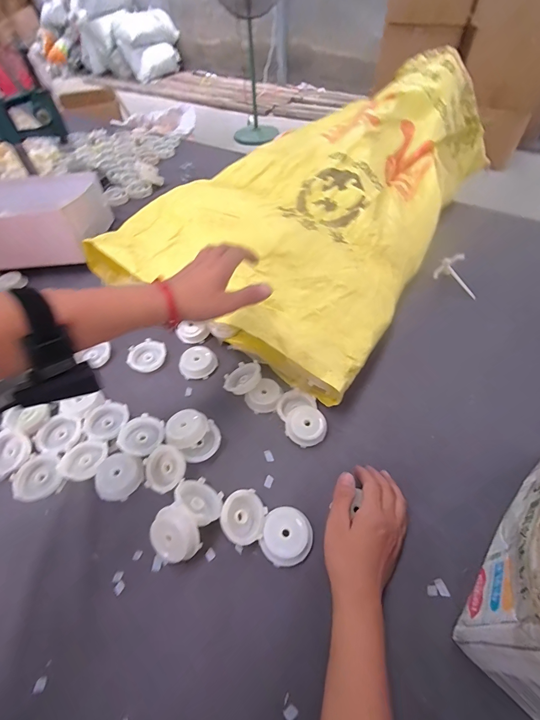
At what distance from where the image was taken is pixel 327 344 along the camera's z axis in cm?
44.3

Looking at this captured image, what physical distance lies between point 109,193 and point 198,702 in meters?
1.029

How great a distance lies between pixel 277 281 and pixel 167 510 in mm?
333

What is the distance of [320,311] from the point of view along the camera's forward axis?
0.467 metres

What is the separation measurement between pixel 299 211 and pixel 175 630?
59.1 cm

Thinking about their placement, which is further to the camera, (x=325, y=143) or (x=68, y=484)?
(x=325, y=143)

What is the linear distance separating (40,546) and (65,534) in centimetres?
2.7

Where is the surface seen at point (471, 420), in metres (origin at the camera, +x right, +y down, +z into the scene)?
(0.275, 0.083, 0.453)

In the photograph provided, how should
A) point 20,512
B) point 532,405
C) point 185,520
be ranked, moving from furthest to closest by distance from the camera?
1. point 532,405
2. point 20,512
3. point 185,520

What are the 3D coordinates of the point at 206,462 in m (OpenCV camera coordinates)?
(-0.080, 0.130, 0.420)

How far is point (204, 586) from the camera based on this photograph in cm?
35.1

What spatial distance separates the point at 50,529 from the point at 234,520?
0.718 feet

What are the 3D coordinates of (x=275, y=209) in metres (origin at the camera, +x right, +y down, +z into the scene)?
(0.009, -0.249, 0.550)

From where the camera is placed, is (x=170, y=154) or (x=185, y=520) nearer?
(x=185, y=520)

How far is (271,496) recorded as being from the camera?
0.403 meters

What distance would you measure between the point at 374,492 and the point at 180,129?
1.514m

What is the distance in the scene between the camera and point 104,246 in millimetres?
550

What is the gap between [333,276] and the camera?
489mm

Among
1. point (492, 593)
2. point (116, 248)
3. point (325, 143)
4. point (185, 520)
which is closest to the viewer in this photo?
point (492, 593)

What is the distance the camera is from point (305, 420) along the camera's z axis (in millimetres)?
439

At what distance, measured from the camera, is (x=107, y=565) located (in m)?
0.361

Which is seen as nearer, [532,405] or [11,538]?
[11,538]

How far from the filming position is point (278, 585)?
352 mm
